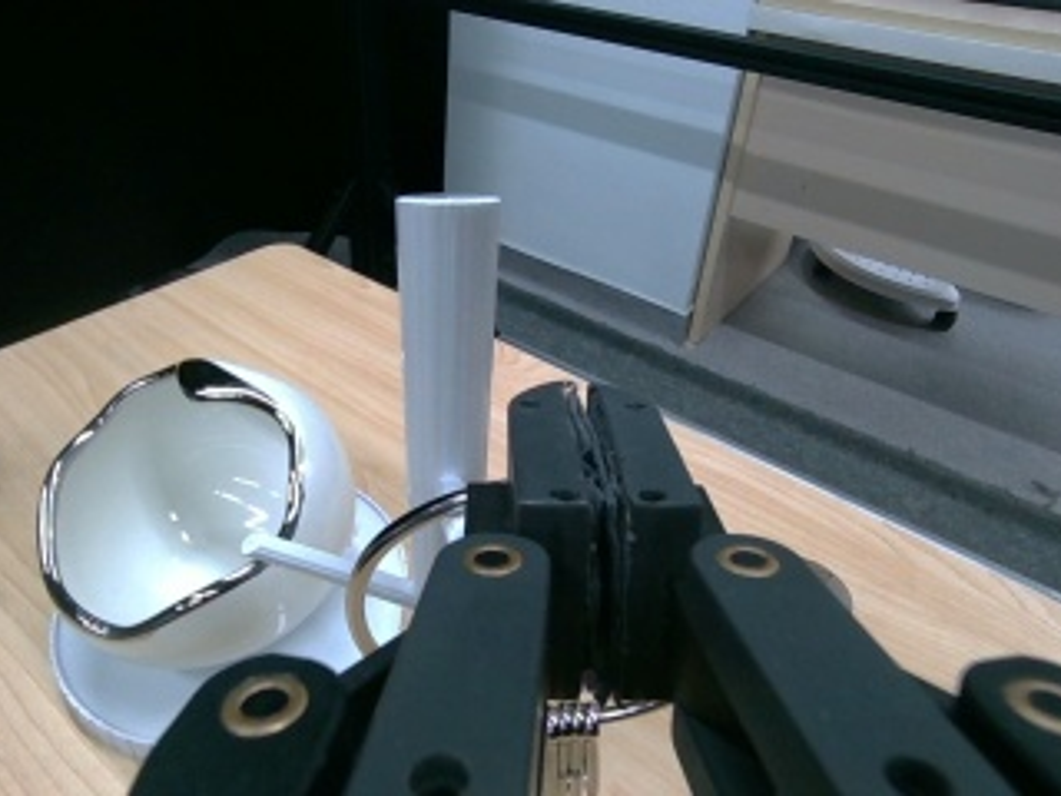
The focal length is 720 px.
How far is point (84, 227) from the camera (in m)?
1.283
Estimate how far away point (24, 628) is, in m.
0.351
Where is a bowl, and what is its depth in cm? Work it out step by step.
Position in the image: (203, 462)
Edges: (96, 417), (300, 621)
Size in pixels = sqrt((300 - 96)^2 + (621 - 417)^2) = 288 px
True size ≈ 13.5 cm
Distance from the camera = focal length * true size / size in pixels = 720 * 13.5 / 288 = 33.8 cm
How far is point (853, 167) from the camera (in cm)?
131.6
